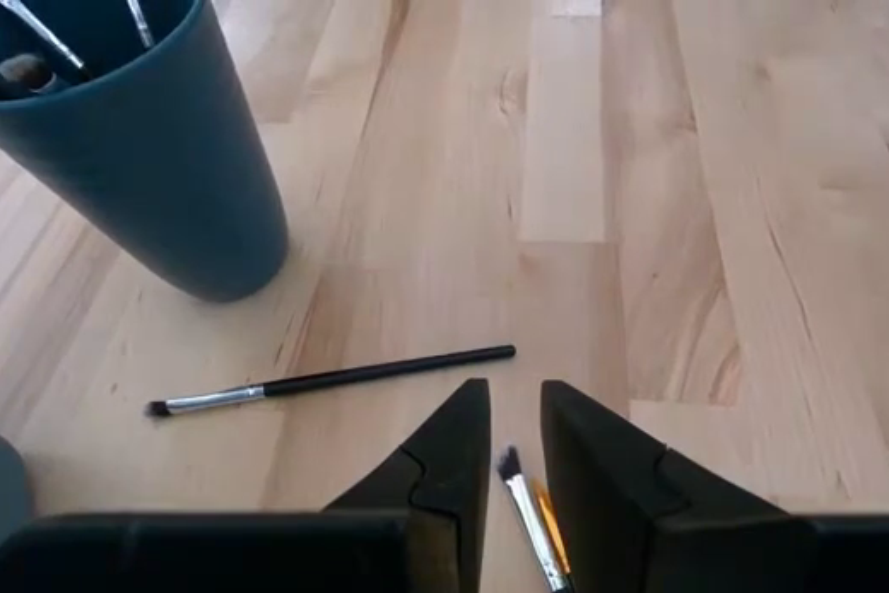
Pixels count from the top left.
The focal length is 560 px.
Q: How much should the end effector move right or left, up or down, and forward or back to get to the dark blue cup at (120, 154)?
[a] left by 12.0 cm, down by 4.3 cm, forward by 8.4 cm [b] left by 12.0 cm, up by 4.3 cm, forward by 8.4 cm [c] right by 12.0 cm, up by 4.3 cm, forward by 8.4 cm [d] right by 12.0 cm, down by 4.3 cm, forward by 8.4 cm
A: b
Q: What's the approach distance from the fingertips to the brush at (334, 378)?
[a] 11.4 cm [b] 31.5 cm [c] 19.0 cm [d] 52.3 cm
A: a
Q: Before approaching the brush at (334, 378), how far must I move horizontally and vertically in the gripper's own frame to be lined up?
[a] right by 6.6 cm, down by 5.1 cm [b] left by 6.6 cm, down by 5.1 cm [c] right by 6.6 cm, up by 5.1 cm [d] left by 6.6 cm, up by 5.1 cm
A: b
